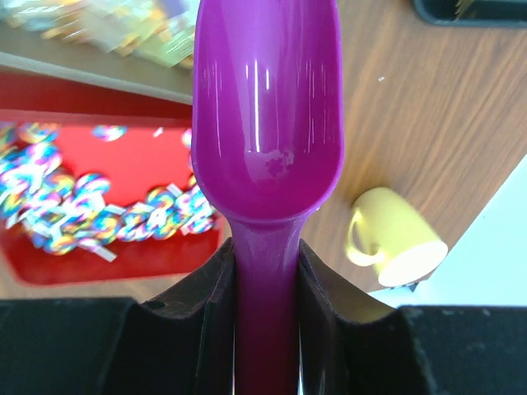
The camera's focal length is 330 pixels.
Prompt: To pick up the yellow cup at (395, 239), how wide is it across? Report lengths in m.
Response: 0.115 m

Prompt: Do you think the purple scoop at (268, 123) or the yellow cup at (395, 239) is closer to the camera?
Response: The purple scoop

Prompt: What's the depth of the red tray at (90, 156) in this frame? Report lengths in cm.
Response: 27.8 cm

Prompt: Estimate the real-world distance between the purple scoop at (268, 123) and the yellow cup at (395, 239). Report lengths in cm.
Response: 28.5 cm

